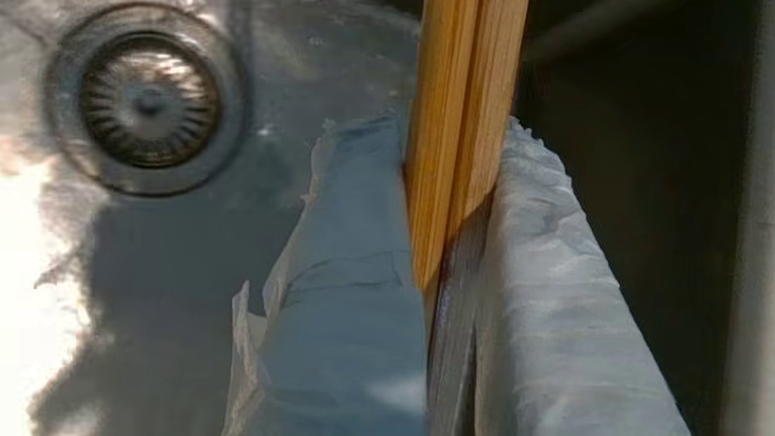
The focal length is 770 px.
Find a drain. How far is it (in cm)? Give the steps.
Location: (147, 82)
Endpoints: (51, 100), (242, 100)
Size in pixels = 242 - 51 = 191 px
Actual size ≈ 11.5 cm
Distance = focal length × actual size / size in pixels = 770 × 11.5 / 191 = 46.4 cm
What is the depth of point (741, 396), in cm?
32.9
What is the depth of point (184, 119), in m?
0.481
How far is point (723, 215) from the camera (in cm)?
36.5
